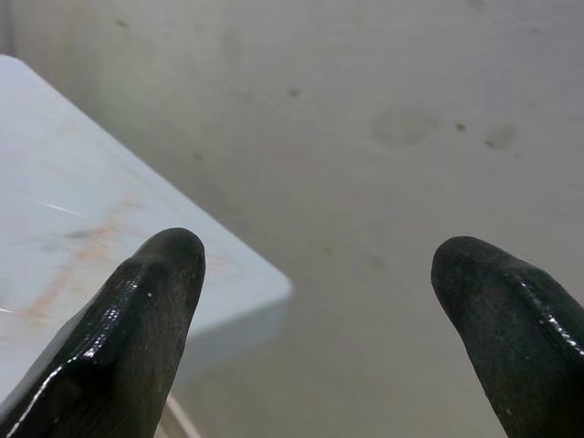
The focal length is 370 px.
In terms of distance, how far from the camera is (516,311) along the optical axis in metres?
0.070

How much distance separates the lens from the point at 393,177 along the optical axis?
16.88 inches

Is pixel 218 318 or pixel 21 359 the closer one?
pixel 21 359

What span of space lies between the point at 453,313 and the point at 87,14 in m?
1.103

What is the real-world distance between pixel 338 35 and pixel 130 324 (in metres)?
0.468

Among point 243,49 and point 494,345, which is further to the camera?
point 243,49

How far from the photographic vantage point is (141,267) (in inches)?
2.88

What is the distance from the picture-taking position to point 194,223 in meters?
0.333

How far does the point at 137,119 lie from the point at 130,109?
3.0 centimetres

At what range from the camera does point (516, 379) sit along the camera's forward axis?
0.230 ft

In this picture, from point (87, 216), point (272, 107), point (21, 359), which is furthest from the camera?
point (272, 107)

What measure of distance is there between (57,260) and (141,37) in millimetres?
739

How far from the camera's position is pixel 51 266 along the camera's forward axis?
234 millimetres

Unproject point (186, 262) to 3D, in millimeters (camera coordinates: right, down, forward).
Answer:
(-26, 11, 88)

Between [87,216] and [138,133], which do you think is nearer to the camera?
[87,216]

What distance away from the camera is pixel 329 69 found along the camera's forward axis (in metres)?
0.467

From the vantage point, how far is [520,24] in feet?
1.109

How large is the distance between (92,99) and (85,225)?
78.5cm

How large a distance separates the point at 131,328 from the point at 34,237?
246 mm

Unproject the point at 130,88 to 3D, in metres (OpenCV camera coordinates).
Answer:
(-0.378, -0.295, 0.845)

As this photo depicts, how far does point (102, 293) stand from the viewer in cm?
6.9

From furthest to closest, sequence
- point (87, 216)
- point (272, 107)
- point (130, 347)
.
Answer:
point (272, 107), point (87, 216), point (130, 347)

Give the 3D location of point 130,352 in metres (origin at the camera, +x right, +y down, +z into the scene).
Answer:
(-0.027, 0.022, 0.060)
